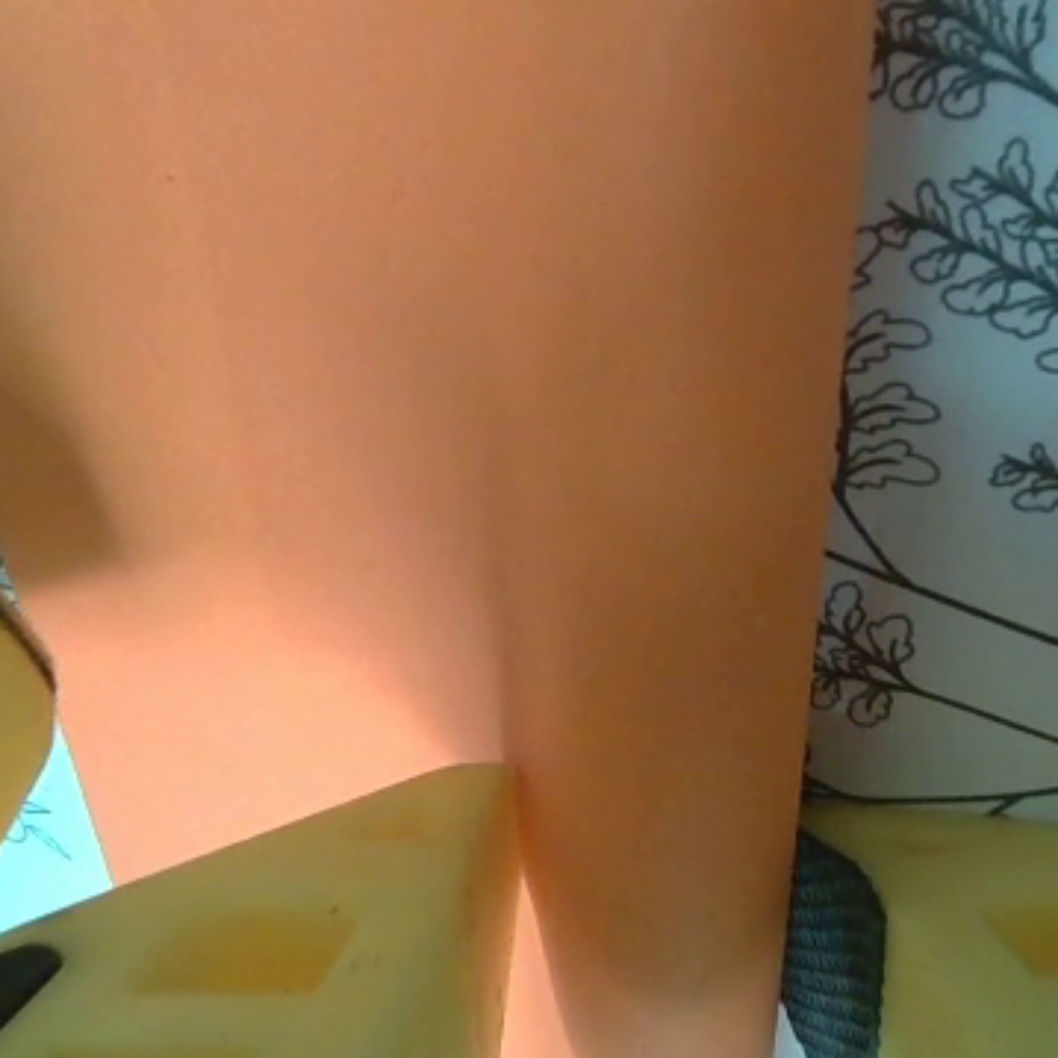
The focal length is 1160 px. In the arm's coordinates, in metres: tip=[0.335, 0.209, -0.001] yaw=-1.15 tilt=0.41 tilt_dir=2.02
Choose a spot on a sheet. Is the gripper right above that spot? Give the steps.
Sheet: pixel (363, 257)
Spot straight below the gripper: (680, 809)
Gap right in the image ≈ -0.022 m
Gap up in the image ≈ 0.045 m
Image right, in the arm's axes = (cos(yaw), sin(yaw)) = (cos(-1.15), sin(-1.15)) = (0.408, -0.913)
Image up, in the arm's axes = (-sin(yaw), cos(yaw)) = (0.913, 0.408)
Move = gap right × image right + gap up × image up = -0.022 × (0.408, -0.913) + 0.045 × (0.913, 0.408) = (0.032, 0.038) m
Goal = tip + move = (0.335, 0.209) + (0.032, 0.038) = (0.367, 0.247) m
Distance to move = √(0.032² + 0.038²) = 0.050 m
Lined up (within 0.02 m)? 0.050 ≥ 0.02, so no
